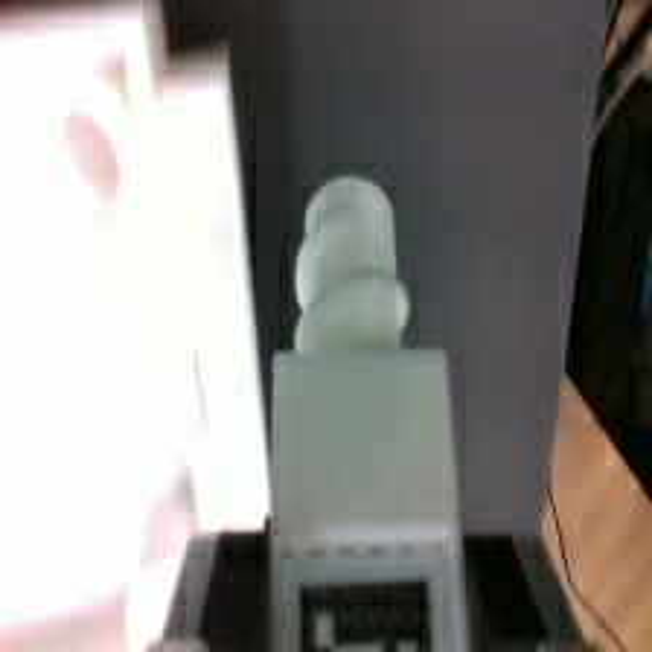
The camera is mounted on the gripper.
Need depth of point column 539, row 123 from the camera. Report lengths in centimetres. Around 19.4 cm.
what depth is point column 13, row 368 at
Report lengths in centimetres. Around 17.9 cm.
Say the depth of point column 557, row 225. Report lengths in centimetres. Around 20.7 cm.
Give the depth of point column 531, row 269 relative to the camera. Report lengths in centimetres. Around 21.0 cm.
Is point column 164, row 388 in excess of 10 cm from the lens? Yes.
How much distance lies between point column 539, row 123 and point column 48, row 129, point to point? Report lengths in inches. Around 7.4 in.
